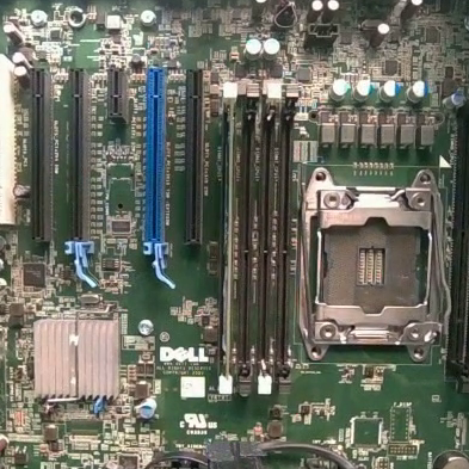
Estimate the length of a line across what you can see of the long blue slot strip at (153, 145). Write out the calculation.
Real span: about 10.9 cm
Endpoints: (150, 68), (159, 279)
Apparent span = sqrt((159 - 150)^2 + (279 - 68)^2) = 211 px
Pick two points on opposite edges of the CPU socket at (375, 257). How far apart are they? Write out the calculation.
Real span: about 8.5 cm
Endpoints: (373, 345), (377, 186)
Apparent span = sqrt((377 - 373)^2 + (345 - 186)^2) = 159 px
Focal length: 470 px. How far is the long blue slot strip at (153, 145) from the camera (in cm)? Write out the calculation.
Depth = focal length * real span / apparent span = 470 * 10.9 / 211 = 24.3 cm
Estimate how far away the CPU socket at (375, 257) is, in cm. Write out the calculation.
Depth = focal length * real span / apparent span = 470 * 8.5 / 159 = 25.1 cm
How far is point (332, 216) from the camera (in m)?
0.246
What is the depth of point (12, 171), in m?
0.251
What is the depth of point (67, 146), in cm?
25.3
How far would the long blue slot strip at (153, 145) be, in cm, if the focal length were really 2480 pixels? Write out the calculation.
Depth = focal length * real span / apparent span = 2480 * 10.9 / 211 = 128.1 cm
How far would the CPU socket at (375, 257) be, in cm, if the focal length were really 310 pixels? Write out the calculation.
Depth = focal length * real span / apparent span = 310 * 8.5 / 159 = 16.6 cm
